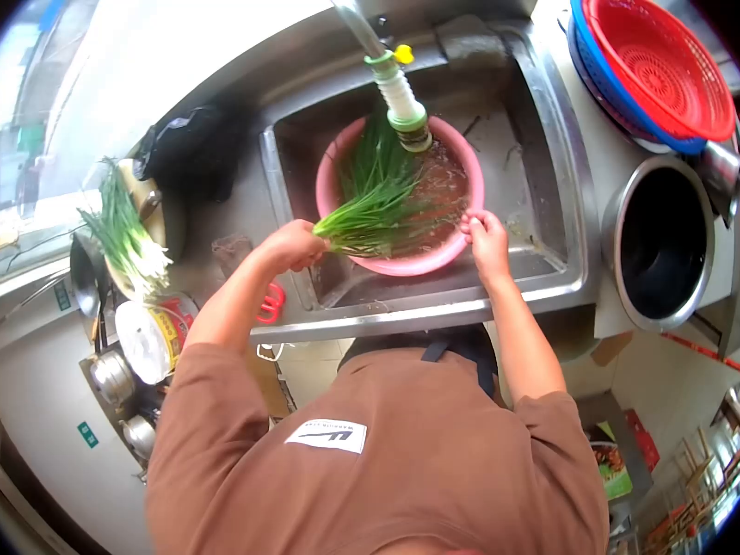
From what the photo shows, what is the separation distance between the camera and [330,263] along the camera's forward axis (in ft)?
2.21

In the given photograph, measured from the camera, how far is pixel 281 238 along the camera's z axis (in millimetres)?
400

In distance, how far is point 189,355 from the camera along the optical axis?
0.938ft

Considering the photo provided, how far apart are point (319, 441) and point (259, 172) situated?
1.667 feet

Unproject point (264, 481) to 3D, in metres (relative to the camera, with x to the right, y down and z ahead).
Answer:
(-0.080, 0.159, 0.169)

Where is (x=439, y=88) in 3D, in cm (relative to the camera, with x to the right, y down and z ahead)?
(17.4, -46.6, 57.7)

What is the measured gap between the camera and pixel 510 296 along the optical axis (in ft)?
1.26

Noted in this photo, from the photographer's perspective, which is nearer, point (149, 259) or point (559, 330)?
point (149, 259)

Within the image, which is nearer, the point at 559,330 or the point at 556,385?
the point at 556,385

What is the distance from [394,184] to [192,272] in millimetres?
583

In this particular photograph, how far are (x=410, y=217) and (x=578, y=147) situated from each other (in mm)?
378

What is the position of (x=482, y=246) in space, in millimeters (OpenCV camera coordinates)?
(175, -49, 418)

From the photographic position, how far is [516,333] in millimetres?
364

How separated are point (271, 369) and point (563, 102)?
186.0 centimetres

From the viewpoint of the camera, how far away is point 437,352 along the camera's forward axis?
1.706 feet

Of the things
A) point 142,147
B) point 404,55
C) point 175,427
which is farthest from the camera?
point 142,147

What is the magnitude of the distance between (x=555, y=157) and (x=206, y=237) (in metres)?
0.77

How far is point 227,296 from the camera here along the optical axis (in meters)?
0.35

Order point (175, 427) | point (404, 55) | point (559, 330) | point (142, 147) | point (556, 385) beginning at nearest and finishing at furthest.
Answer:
point (175, 427) < point (404, 55) < point (556, 385) < point (142, 147) < point (559, 330)

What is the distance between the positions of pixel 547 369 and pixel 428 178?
16.94 inches

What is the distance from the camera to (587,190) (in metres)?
0.38

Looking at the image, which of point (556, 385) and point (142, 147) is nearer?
point (556, 385)

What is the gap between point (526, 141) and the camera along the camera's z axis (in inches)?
20.22
